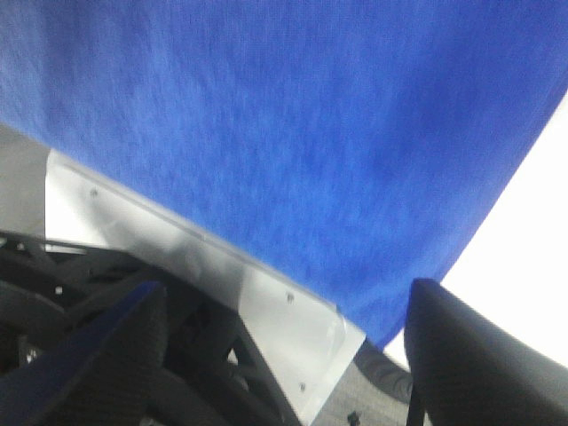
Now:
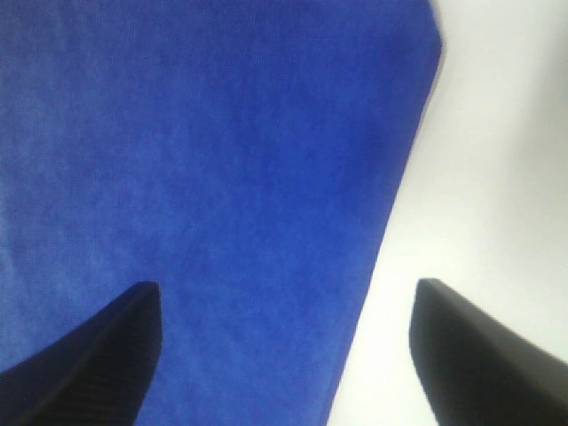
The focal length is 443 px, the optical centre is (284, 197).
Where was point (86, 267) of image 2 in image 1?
out of view
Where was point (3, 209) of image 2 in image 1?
out of view
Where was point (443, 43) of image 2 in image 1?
out of view
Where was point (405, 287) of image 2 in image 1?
out of view
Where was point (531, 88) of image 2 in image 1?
out of view
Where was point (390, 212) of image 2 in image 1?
out of view
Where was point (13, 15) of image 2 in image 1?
out of view
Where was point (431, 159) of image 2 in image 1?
out of view
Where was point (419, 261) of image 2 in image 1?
out of view
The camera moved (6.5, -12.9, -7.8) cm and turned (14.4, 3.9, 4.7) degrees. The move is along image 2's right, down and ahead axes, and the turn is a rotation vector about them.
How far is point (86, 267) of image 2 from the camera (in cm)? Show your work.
Same point in image 1: out of view, so can't triangulate
Depth by eye ≈ 30.0 cm
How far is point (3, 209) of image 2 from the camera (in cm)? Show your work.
Same point in image 1: out of view, so can't triangulate
Depth by eye ≈ 30.3 cm
